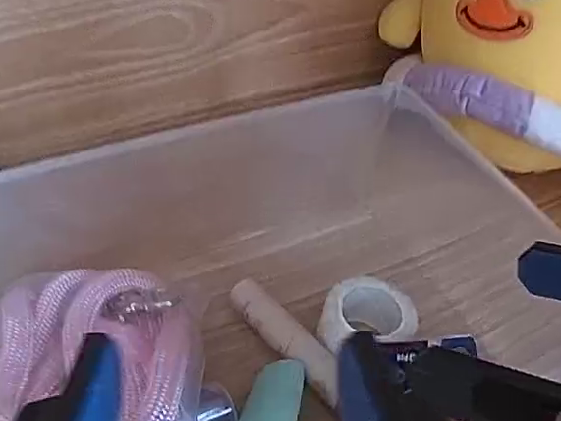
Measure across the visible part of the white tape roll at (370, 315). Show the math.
True span ≈ 4.1 cm
Edge pixels: (318, 320), (413, 303)
Span in pixels = √((413 − 318)² + (320 − 303)²) = 97 px
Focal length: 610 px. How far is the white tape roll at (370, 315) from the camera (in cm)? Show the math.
Depth = focal length × true span / span in pixels = 610 × 4.1 / 97 = 25.8 cm
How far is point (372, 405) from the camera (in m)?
0.093
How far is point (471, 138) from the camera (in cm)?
32.4
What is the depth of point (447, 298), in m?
0.275
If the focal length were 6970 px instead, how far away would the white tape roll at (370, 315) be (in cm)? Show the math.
Depth = focal length × true span / span in pixels = 6970 × 4.1 / 97 = 294.6 cm
